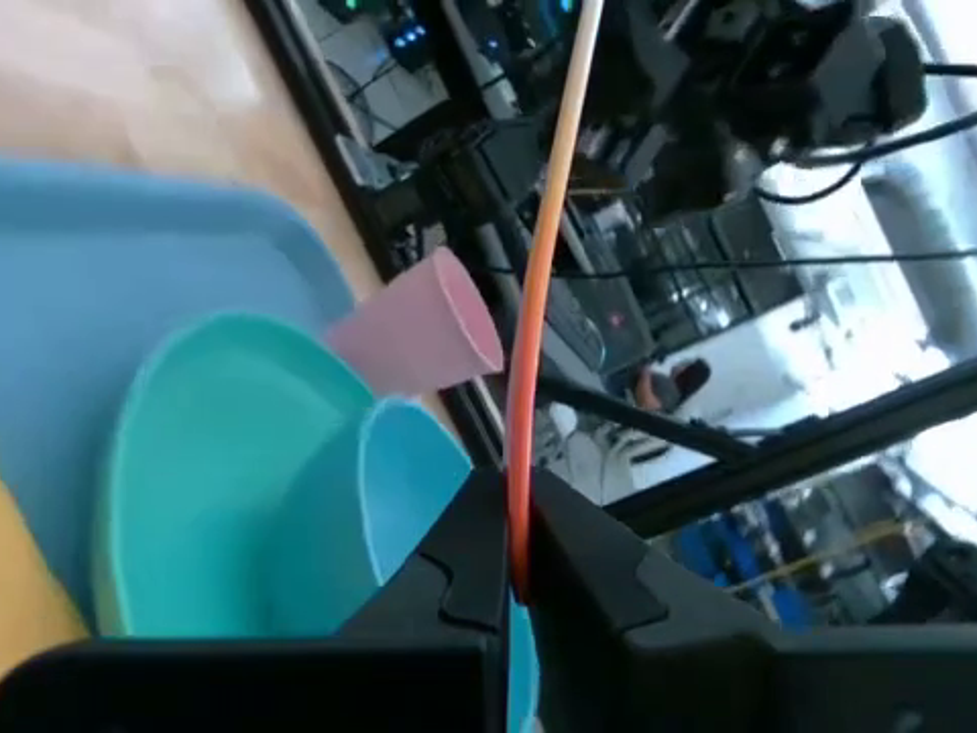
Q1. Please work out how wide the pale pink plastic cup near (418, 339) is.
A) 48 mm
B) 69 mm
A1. B) 69 mm

